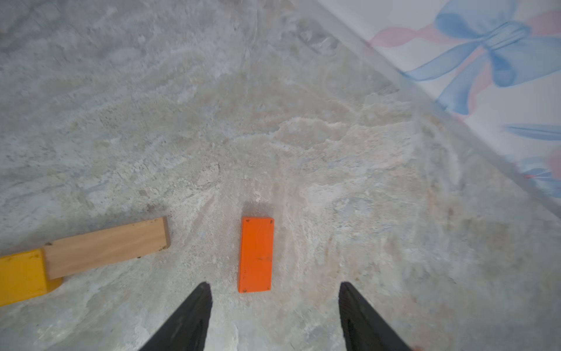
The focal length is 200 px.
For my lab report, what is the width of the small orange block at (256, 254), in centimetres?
around 2.9 cm
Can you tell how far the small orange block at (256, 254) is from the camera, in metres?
around 0.174 m
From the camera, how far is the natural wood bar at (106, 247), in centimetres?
around 14.3 cm
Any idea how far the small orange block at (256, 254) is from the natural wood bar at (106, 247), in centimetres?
around 11.2 cm
